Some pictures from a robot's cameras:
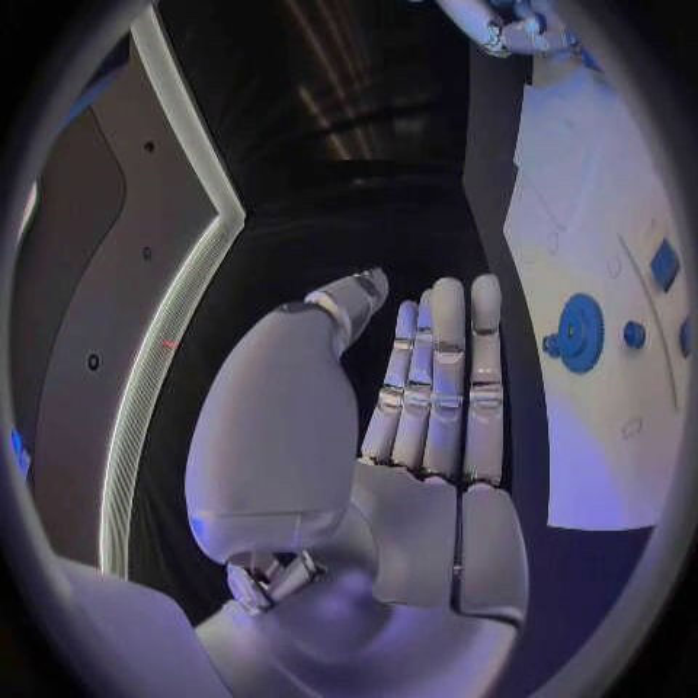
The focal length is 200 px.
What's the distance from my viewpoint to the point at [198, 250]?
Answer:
109.8 centimetres from the camera.
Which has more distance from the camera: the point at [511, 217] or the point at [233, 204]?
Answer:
the point at [233, 204]
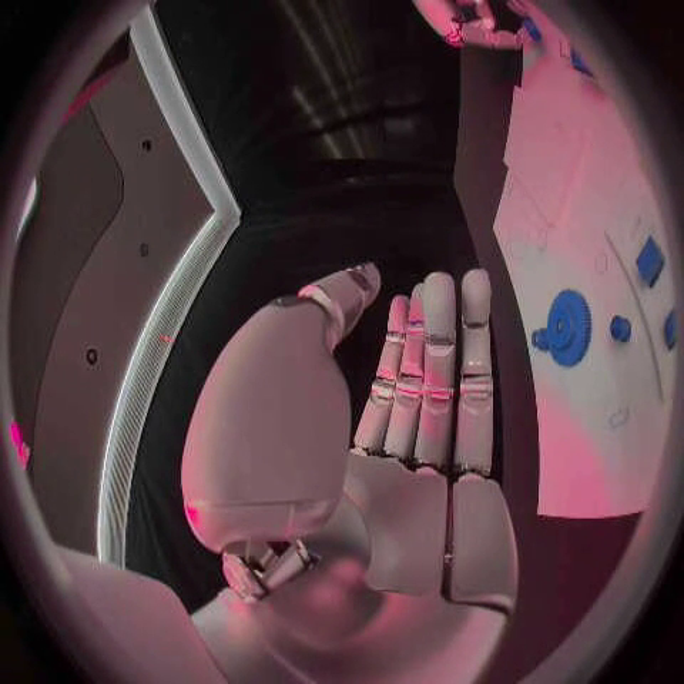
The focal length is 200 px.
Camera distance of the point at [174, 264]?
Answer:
Approximately 102.0 centimetres.
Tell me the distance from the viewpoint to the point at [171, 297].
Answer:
Maybe 97.0 centimetres.
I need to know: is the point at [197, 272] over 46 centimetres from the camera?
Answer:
Yes
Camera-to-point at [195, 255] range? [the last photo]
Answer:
Close to 110.5 centimetres.
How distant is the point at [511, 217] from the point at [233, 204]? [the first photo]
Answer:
Straight line: 172.5 centimetres.
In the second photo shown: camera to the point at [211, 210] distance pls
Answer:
It's about 118.9 centimetres away.
